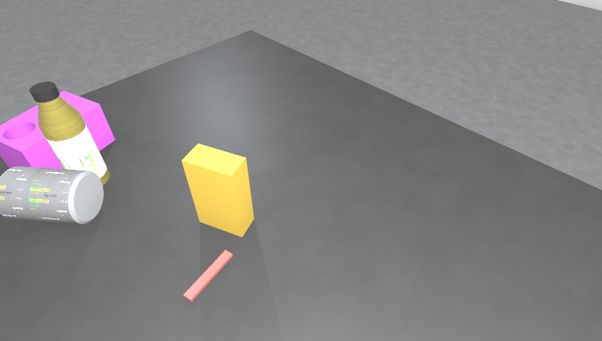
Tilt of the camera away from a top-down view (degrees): 46
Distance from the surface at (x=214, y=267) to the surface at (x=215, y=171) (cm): 12.8
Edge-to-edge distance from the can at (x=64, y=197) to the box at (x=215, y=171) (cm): 15.0
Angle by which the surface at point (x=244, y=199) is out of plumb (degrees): 0
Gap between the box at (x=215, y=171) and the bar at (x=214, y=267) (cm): 2.9
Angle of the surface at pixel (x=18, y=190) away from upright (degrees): 54
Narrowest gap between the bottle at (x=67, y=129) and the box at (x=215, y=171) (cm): 18.2
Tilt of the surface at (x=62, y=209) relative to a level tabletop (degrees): 69
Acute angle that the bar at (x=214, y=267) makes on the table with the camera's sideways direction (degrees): 57
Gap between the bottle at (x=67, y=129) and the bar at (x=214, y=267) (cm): 24.5
